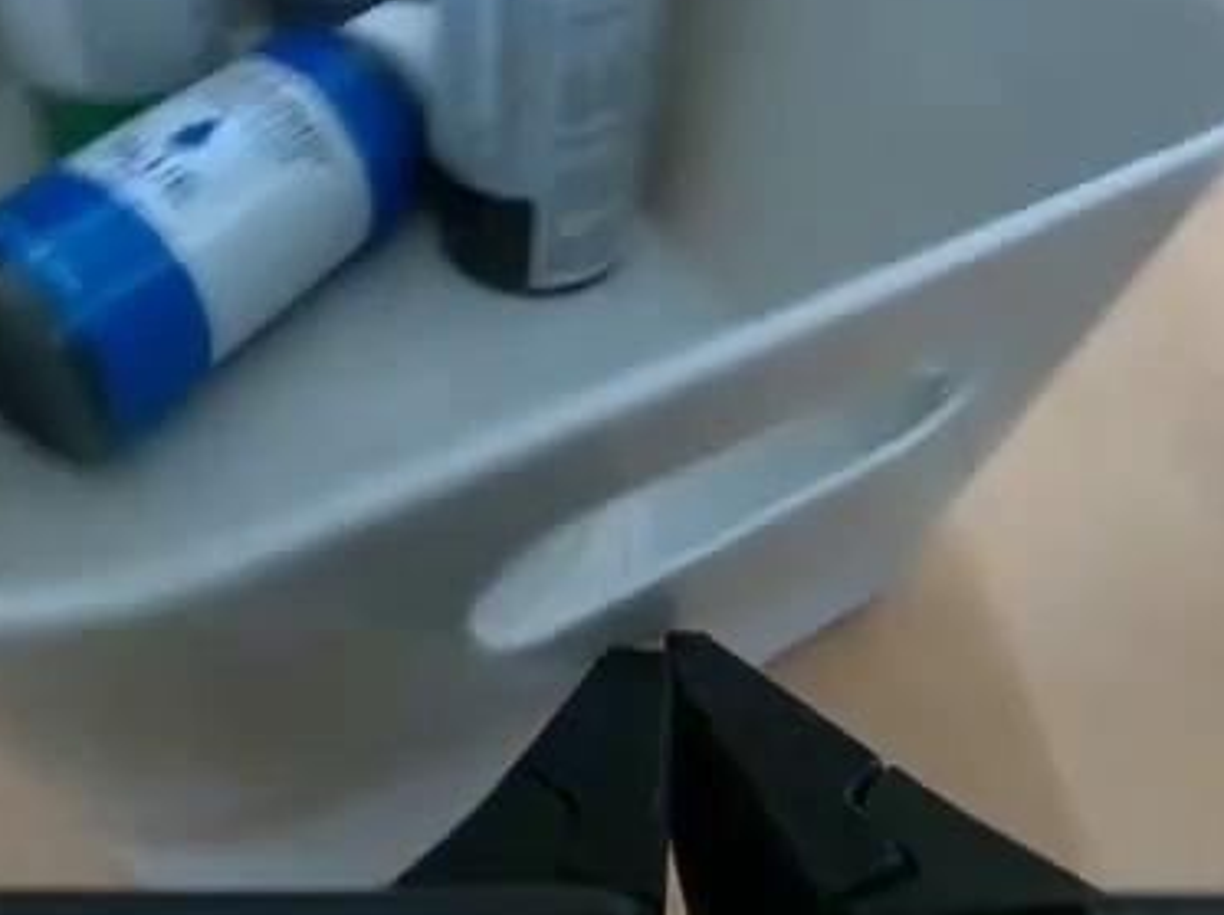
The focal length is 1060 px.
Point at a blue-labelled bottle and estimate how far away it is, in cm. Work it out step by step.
Pixel: (146, 224)
Edge pixels: (116, 129), (254, 336)
Apparent span = √((254 - 116)² + (336 - 129)²) = 249 px
Real span ≈ 3.6 cm
Depth = focal length · real span / apparent span = 1060 · 3.6 / 249 = 15.3 cm
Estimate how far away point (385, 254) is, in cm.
19.1
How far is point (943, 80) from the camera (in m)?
0.142
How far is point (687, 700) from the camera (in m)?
0.088
